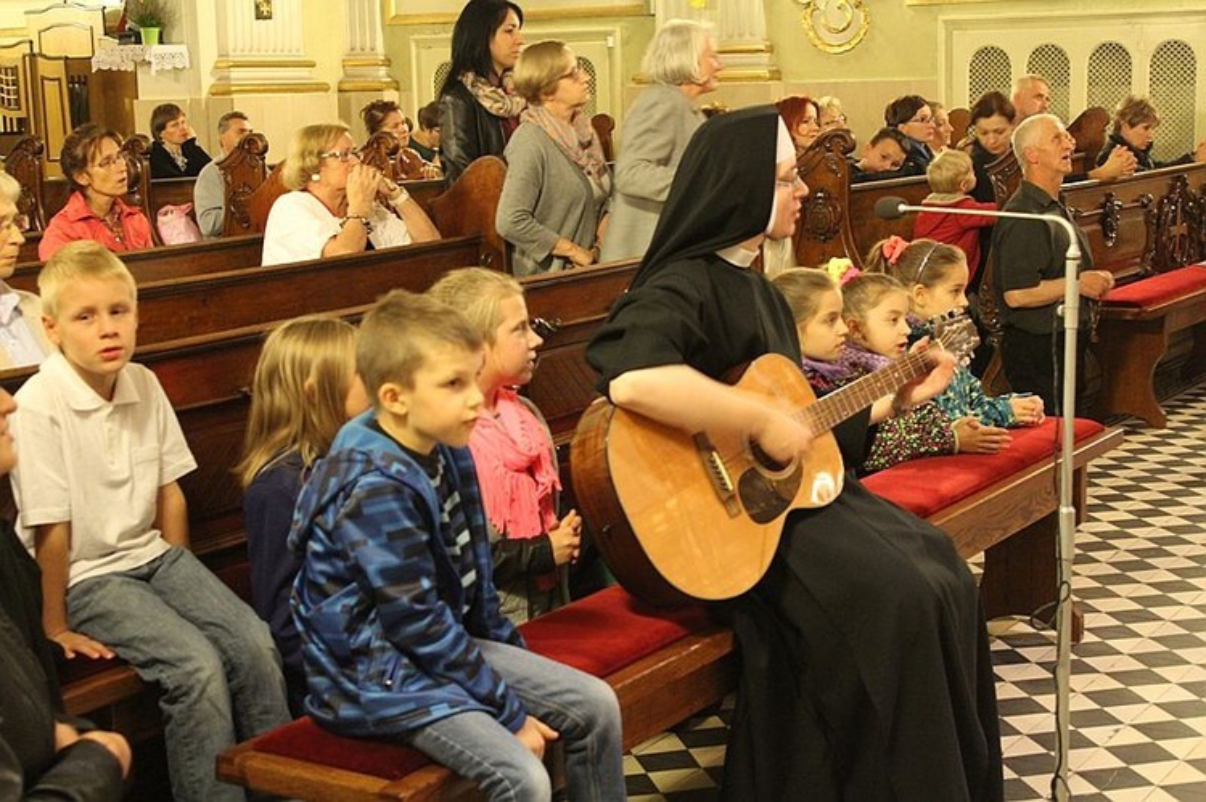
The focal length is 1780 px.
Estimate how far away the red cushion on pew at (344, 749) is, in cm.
312.3
